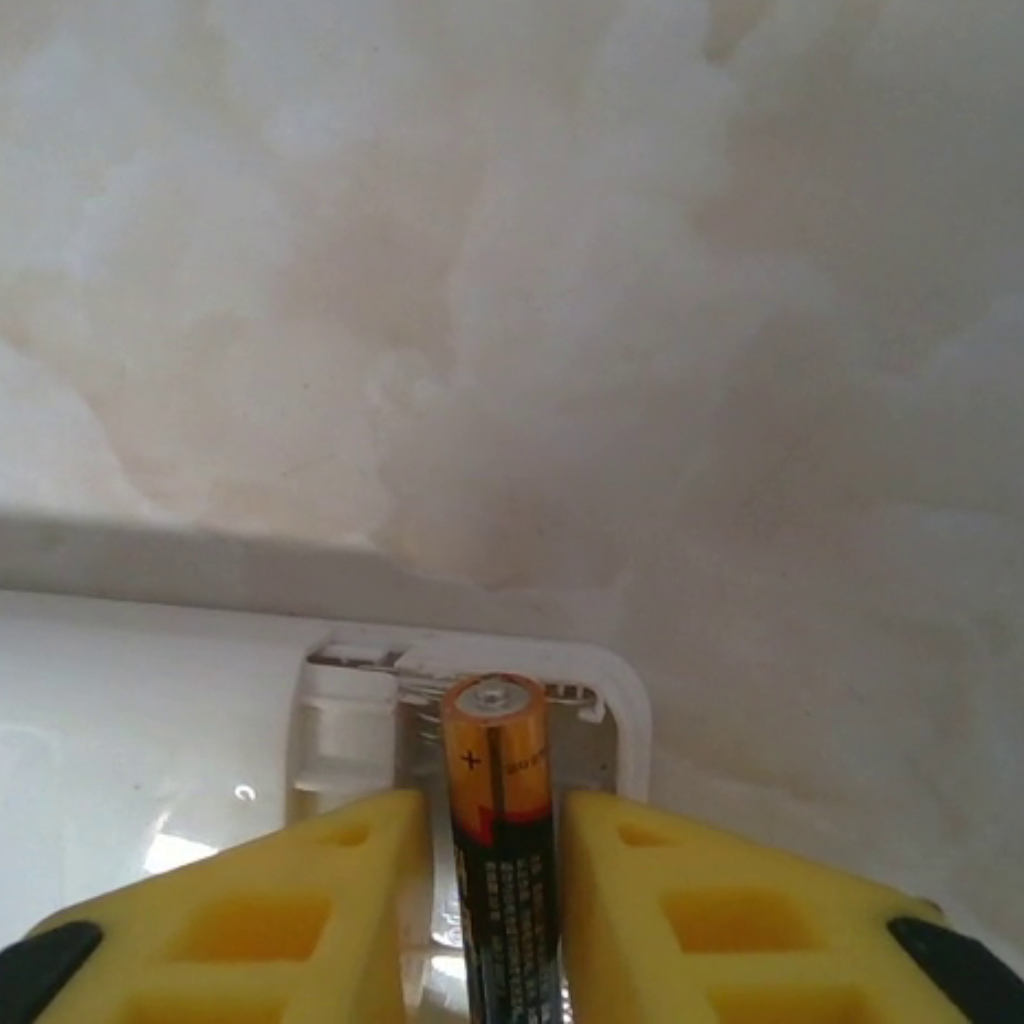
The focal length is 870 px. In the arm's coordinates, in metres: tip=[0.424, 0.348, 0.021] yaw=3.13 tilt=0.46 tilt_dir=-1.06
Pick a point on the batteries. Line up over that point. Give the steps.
Batteries: pixel (500, 815)
Where the gripper would land: (504, 832)
Gap right in the picture ≈ 0.002 m
Gap up in the picture ≈ 0.008 m
Picture right, in the arm's axes = (cos(yaw), sin(yaw)) = (cos(3.13), sin(3.13)) = (-1.000, 0.012)
Picture up, in the arm's axes = (-sin(yaw), cos(yaw)) = (-0.012, -1.000)
Move = gap right * picture right + gap up * picture up = 0.002 * (-1.000, 0.012) + 0.008 * (-0.012, -1.000) = (-0.002, -0.008) m
Target = tip + move = (0.424, 0.348) + (-0.002, -0.008) = (0.422, 0.340) m
Distance to move = sqrt((-0.002)^2 + (-0.008)^2) = 0.008 m
Lined up already (within 0.02 m)? 0.008 < 0.02, so yes
